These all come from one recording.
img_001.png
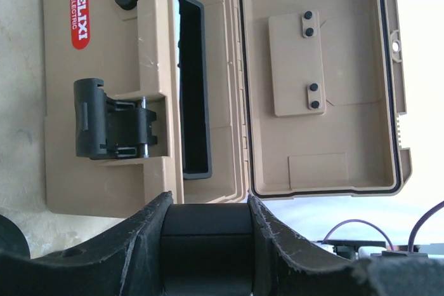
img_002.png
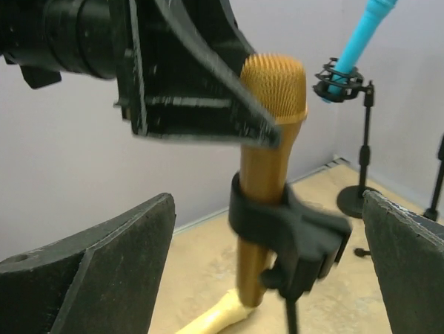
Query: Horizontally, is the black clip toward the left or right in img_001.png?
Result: left
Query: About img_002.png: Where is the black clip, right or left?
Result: right
